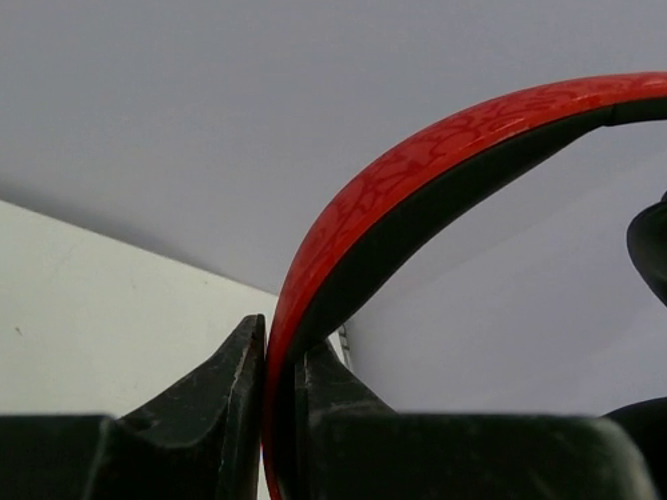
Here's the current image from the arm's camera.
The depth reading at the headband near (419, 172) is 10.3 cm.
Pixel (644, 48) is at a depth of 63.6 cm.
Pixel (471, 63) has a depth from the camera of 60.6 cm.
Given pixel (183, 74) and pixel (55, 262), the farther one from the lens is pixel (55, 262).
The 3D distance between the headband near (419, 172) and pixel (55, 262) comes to 64.3 cm.
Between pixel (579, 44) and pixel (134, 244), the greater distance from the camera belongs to pixel (134, 244).
